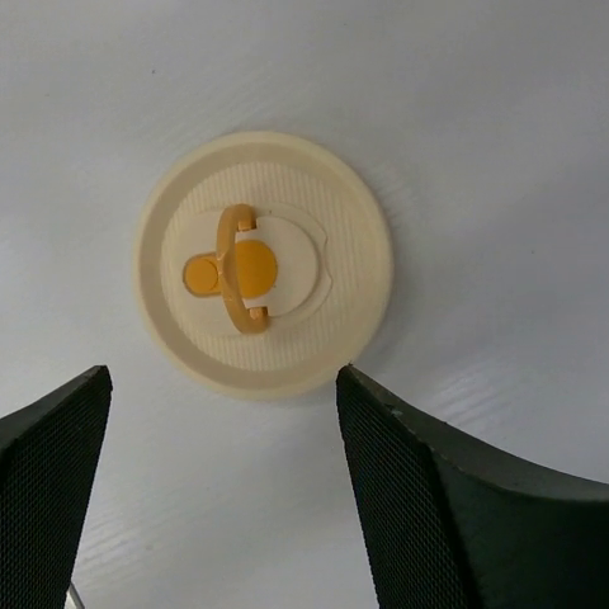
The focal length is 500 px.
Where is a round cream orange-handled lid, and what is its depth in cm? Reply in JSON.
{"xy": [264, 267], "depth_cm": 20.9}
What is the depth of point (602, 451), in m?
0.193
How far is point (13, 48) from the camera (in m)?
0.259
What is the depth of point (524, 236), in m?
0.194
